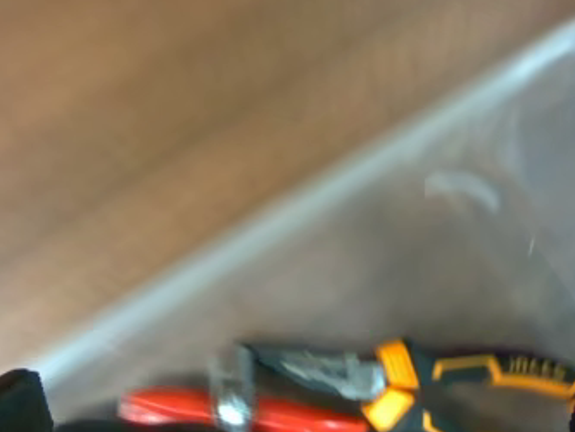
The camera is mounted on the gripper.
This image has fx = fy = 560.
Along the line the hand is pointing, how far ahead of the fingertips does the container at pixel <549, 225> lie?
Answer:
17.1 cm
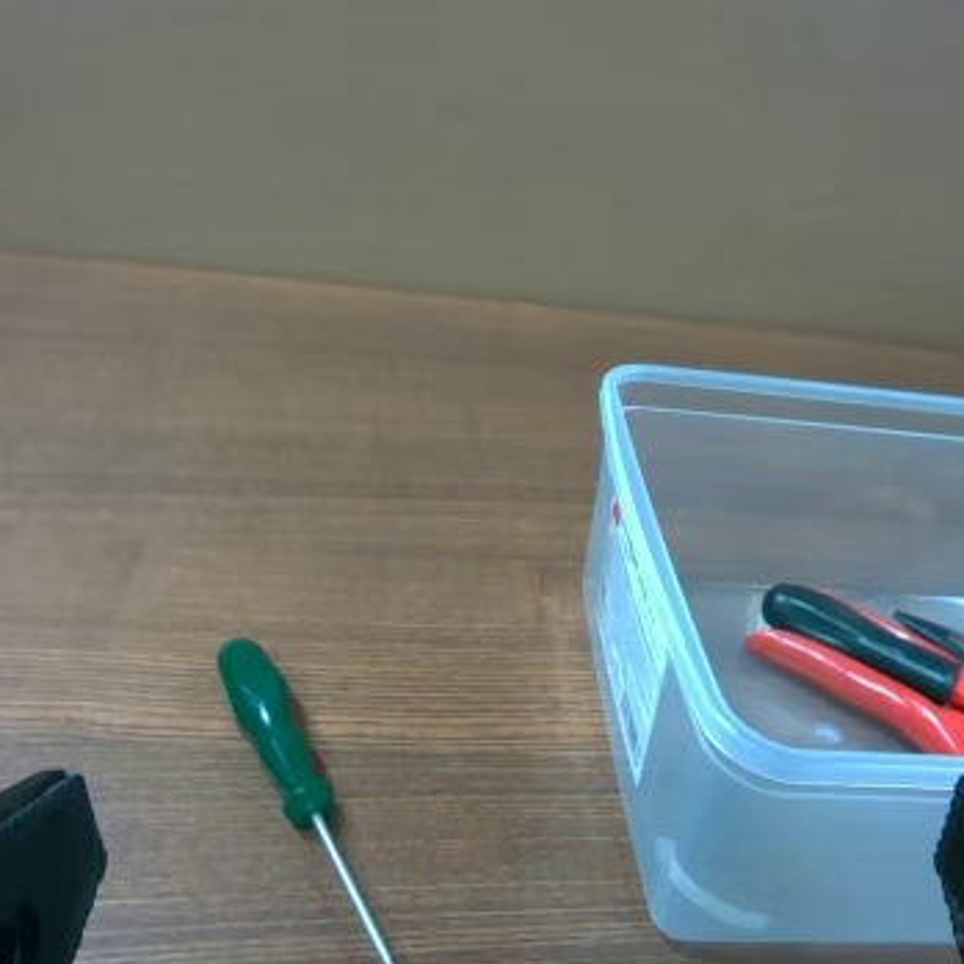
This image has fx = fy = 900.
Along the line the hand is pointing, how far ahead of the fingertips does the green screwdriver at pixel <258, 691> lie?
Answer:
16.3 cm
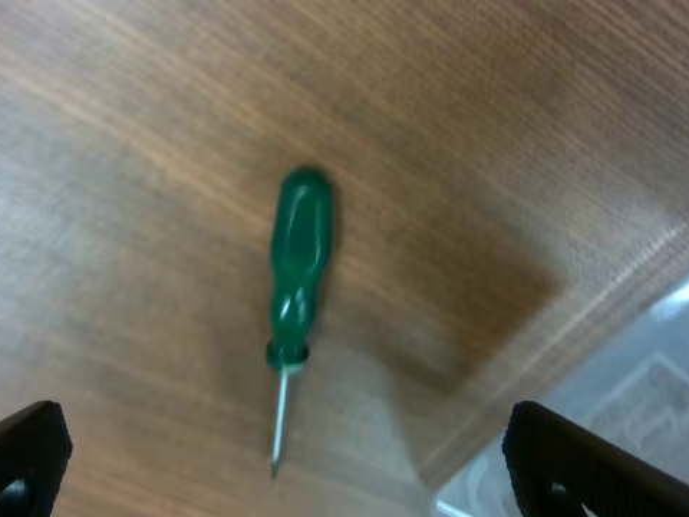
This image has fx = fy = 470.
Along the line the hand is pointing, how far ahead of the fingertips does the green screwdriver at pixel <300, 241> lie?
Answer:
5.9 cm
